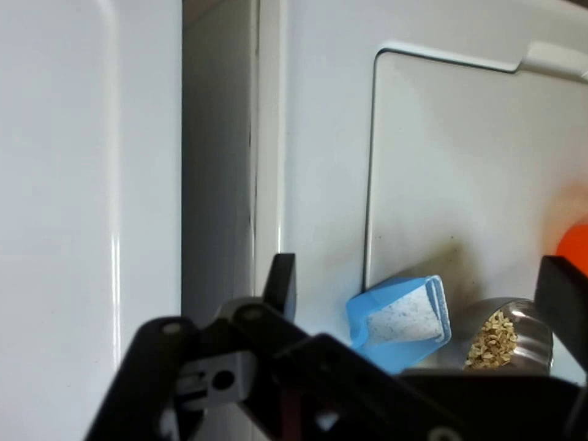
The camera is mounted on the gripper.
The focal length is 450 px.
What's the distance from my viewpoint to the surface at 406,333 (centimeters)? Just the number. 35.6
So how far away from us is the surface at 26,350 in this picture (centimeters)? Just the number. 26.0
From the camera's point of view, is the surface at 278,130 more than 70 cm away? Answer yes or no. No.
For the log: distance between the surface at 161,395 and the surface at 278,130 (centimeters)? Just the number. 24.4
